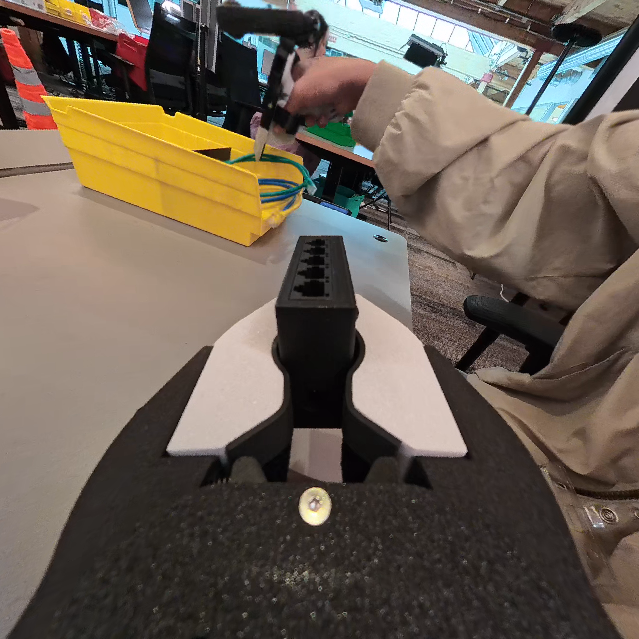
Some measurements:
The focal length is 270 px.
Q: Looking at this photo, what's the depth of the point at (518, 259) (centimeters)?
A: 34 cm
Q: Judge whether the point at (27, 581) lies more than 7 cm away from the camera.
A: yes
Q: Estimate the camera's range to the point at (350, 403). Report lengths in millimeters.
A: 73 mm
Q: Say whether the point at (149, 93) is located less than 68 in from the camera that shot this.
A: no
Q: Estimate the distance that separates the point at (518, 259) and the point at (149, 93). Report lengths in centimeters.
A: 302 cm
